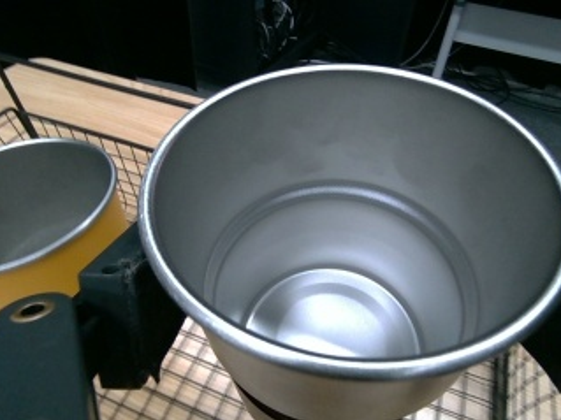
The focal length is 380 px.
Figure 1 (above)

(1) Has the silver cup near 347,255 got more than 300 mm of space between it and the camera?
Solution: No.
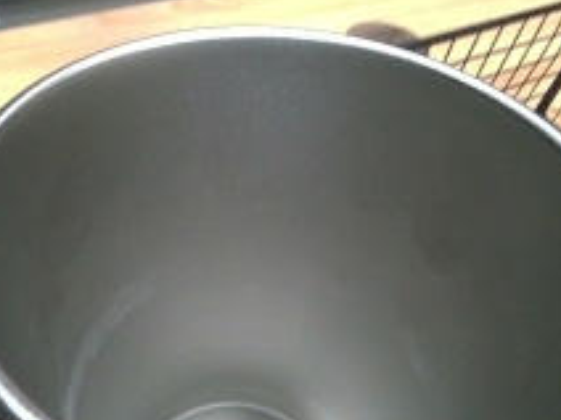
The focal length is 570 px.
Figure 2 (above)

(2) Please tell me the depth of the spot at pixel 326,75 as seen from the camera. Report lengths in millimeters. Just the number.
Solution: 95
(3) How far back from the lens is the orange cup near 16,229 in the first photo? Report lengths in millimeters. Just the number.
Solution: 215
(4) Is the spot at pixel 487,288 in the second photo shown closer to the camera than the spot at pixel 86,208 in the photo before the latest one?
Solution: Yes.
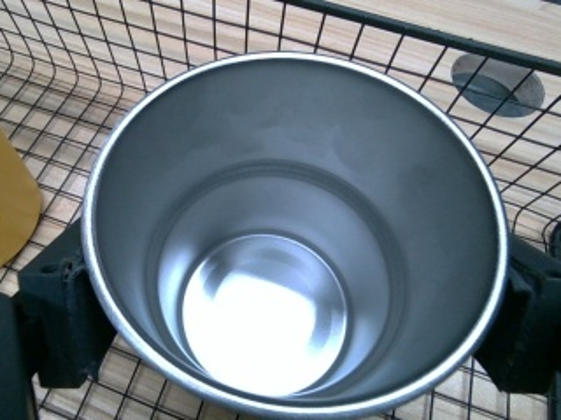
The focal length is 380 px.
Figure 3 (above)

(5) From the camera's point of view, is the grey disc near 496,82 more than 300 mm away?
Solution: No.
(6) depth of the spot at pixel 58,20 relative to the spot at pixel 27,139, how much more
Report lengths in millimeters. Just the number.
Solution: 37
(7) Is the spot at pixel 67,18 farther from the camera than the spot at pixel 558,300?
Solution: Yes.
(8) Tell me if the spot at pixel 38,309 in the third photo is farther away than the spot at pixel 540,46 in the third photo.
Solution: No.
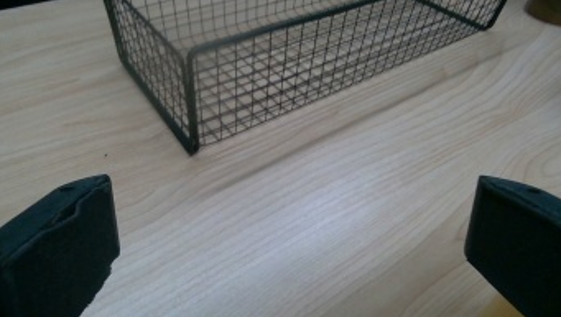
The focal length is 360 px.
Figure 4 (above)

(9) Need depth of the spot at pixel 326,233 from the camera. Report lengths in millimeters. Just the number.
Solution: 216
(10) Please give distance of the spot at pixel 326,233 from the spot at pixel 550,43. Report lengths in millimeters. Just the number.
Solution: 362
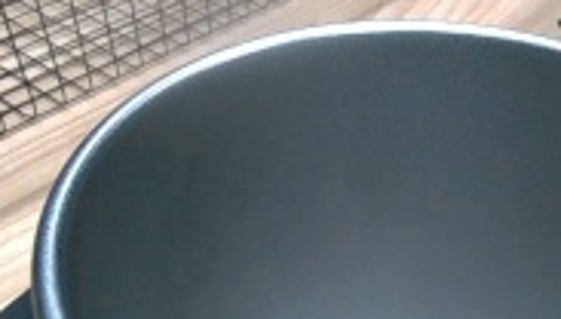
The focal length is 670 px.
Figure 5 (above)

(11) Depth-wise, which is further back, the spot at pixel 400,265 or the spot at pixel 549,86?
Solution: spot at pixel 400,265
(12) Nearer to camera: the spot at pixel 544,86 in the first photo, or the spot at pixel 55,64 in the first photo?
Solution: spot at pixel 55,64 in the first photo
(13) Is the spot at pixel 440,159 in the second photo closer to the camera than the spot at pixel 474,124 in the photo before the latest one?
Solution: Yes.
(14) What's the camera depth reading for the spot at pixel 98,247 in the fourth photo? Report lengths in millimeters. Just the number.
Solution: 74
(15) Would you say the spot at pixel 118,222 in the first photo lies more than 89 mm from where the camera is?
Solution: Yes.
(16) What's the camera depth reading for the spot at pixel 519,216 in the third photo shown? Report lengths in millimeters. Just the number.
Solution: 183
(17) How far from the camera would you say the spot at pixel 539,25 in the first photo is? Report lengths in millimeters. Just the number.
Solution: 1380
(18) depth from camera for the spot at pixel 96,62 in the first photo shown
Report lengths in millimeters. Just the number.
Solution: 1250
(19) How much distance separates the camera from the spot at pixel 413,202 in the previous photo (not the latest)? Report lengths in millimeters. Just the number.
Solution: 239
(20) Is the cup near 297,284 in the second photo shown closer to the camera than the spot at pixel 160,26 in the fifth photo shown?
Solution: Yes.
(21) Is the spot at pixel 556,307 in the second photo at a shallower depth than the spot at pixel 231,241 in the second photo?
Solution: Yes.
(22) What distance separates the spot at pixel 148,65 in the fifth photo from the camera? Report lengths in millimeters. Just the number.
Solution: 312
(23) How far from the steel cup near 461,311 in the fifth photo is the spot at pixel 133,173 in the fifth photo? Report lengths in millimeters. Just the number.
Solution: 67
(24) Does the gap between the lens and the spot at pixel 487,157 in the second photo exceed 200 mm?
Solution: No.
